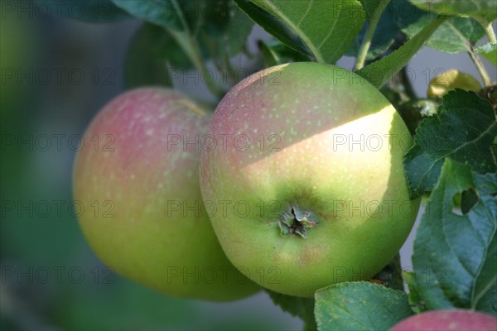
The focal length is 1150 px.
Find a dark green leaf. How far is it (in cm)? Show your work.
Location: (457, 243)
Edges: (454, 306), (462, 165)
Apparent size = sqrt((462 - 454)^2 + (306 - 165)^2) = 141 px
Physical size: about 4.3 cm
Depth = focal length * physical size / apparent size = 1150 * 4.3 / 141 = 35.1 cm
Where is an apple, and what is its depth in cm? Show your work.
Location: (306, 177)
Edges: (287, 64), (326, 285)
Apparent size = sqrt((326 - 287)^2 + (285 - 64)^2) = 224 px
Physical size: about 7.2 cm
Depth = focal length * physical size / apparent size = 1150 * 7.2 / 224 = 37.0 cm
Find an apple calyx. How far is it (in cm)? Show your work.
Location: (296, 223)
Edges: (278, 224), (317, 222)
Apparent size = sqrt((317 - 278)^2 + (224 - 222)^2) = 39 px
Physical size: about 1.3 cm
Depth = focal length * physical size / apparent size = 1150 * 1.3 / 39 = 38.3 cm
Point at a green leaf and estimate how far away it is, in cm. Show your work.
Location: (398, 57)
Edges: (369, 80), (446, 18)
Apparent size = sqrt((446 - 369)^2 + (80 - 18)^2) = 99 px
Physical size: about 3.3 cm
Depth = focal length * physical size / apparent size = 1150 * 3.3 / 99 = 38.3 cm
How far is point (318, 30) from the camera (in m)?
0.399
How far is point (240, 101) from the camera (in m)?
0.378
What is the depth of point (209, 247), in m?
0.447
